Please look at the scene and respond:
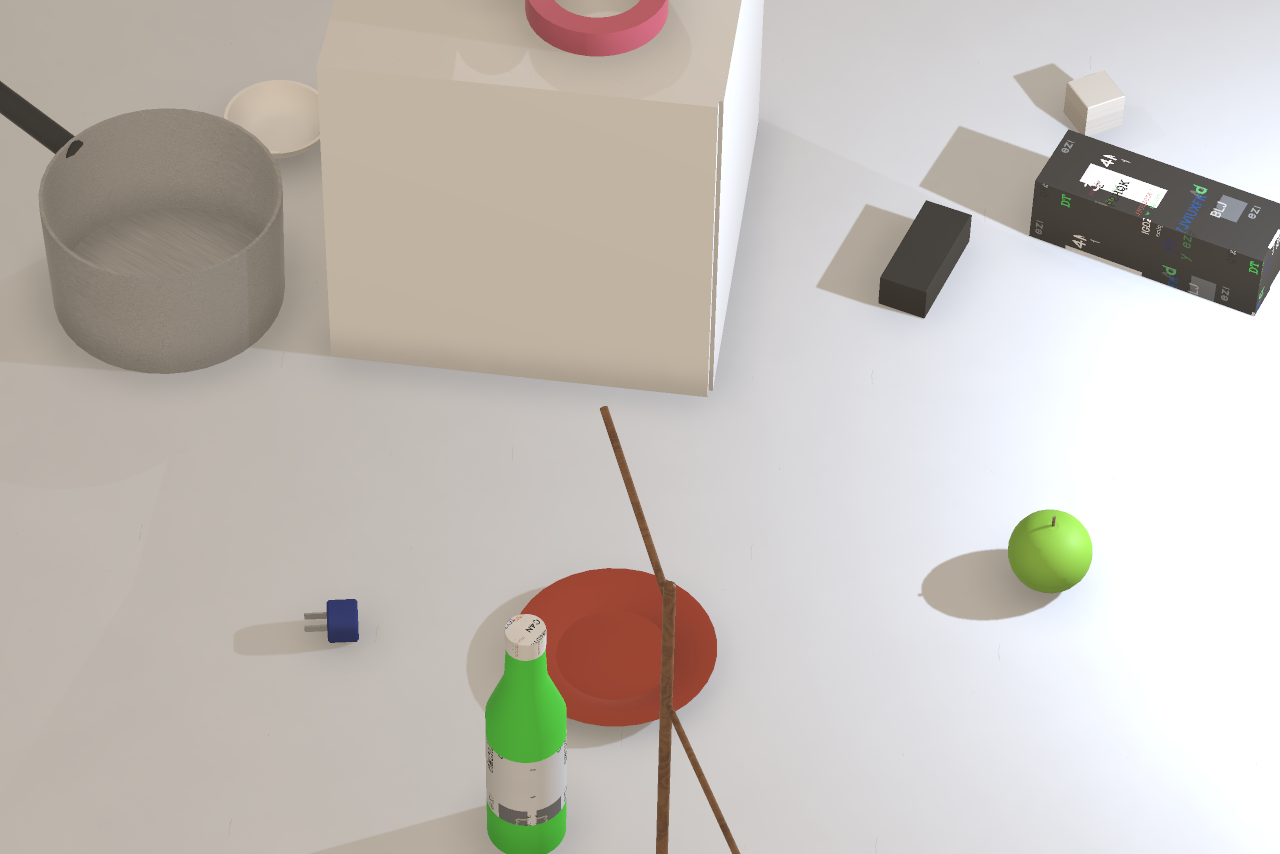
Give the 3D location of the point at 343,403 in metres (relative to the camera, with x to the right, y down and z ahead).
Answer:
(-0.243, -0.019, 3.774)

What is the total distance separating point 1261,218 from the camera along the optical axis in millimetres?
3841

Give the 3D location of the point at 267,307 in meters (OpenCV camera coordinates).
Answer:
(-0.309, -0.099, 3.809)

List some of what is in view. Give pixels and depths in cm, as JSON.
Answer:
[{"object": "pot", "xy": [159, 235], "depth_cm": 389.8}, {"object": "plate", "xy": [620, 645], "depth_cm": 359.8}]

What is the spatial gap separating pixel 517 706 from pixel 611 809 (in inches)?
7.26

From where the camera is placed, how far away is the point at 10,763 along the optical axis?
3.51 metres

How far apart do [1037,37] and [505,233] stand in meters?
0.65

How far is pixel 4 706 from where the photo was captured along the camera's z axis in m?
3.55

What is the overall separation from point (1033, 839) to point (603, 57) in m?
0.69

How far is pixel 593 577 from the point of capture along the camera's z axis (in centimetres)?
363.2

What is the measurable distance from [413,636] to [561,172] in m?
0.38

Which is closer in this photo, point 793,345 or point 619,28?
point 619,28

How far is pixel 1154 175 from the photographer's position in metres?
3.87

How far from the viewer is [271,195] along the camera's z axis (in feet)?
12.58

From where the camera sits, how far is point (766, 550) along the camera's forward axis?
3.67 metres

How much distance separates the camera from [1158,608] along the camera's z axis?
3.64 metres
